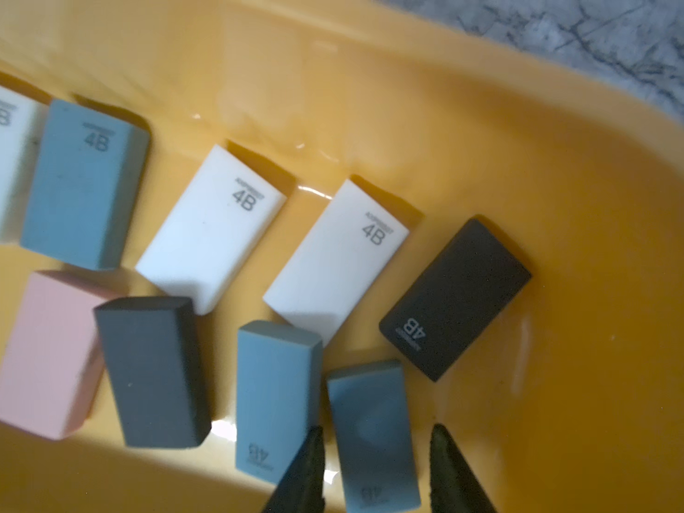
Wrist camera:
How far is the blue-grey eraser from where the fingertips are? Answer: approximately 0.5 cm
